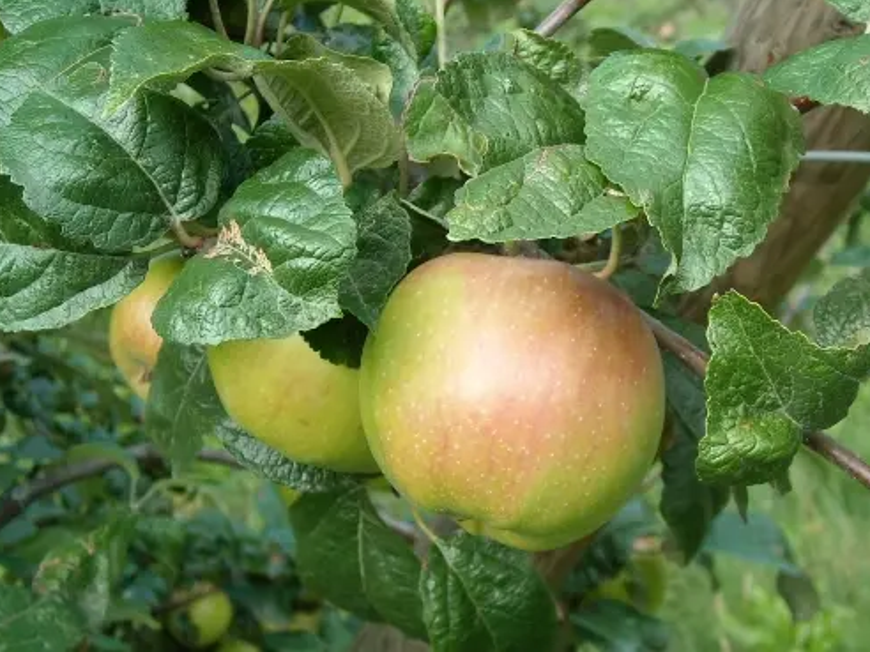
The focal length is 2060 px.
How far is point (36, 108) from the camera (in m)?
0.486
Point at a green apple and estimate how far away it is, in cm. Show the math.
Position in the image: (513, 398)
Edge pixels: (379, 324), (648, 469)
Apparent span = √((648 − 379)² + (469 − 324)²) = 306 px
True span ≈ 7.4 cm
Distance = focal length × true span / apparent span = 2060 × 7.4 / 306 = 49.8 cm
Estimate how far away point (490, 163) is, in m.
0.482
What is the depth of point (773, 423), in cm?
47.3
